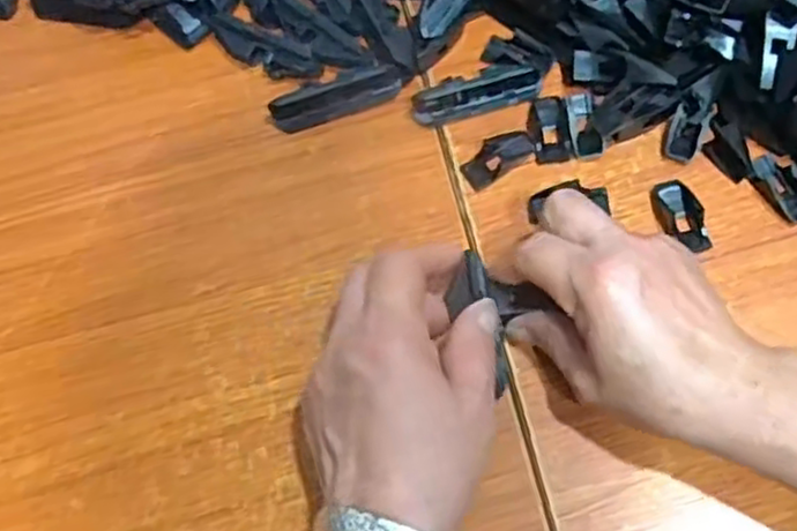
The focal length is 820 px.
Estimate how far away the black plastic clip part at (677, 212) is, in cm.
42.5
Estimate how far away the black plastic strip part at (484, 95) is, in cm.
46.0
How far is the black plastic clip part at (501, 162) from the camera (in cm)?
44.7
